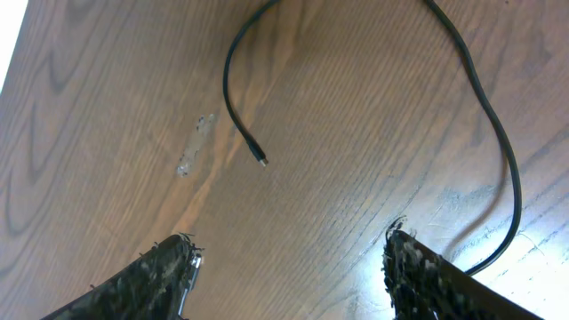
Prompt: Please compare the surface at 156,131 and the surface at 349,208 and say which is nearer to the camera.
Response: The surface at 349,208.

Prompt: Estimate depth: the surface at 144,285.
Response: 65 mm.

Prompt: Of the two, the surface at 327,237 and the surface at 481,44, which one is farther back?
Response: The surface at 327,237.

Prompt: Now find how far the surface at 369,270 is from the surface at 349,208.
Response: 62 mm.

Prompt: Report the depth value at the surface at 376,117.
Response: 256 mm.

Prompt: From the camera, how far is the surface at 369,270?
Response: 273 mm.

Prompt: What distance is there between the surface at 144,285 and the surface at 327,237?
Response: 235 mm.

